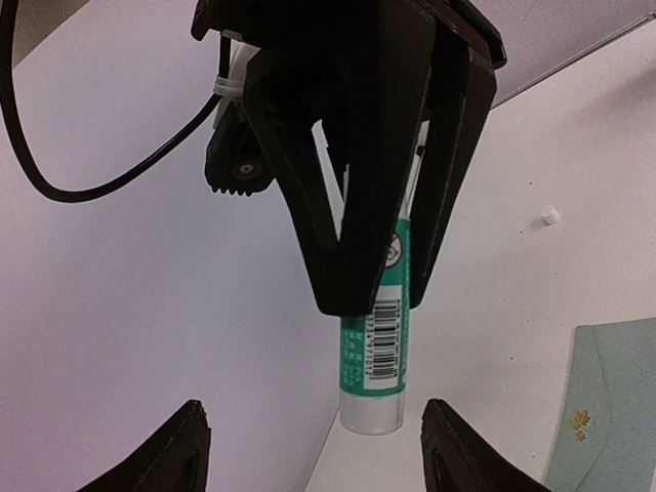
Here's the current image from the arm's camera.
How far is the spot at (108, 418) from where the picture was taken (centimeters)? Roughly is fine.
44

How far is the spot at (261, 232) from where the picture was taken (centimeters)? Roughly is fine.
65

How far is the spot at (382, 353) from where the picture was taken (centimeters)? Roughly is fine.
9

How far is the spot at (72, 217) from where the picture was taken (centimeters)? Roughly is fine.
49

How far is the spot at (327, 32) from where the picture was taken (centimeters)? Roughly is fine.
7

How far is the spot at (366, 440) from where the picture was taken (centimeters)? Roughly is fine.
49

